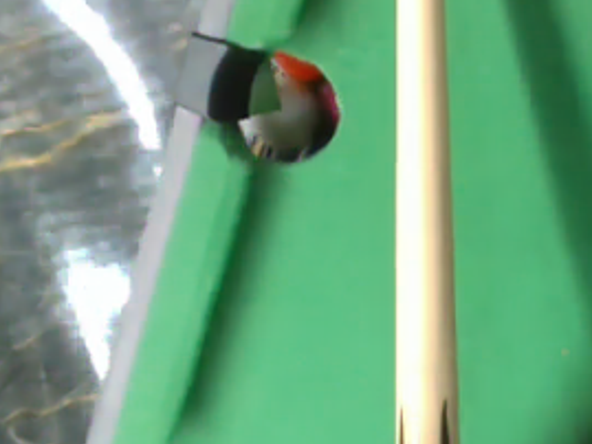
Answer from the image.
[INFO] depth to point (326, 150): 32 cm
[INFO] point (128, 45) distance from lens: 40 cm
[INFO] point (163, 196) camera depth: 32 cm
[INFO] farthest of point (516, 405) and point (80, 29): point (80, 29)
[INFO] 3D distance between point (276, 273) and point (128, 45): 12 cm
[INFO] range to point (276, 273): 33 cm
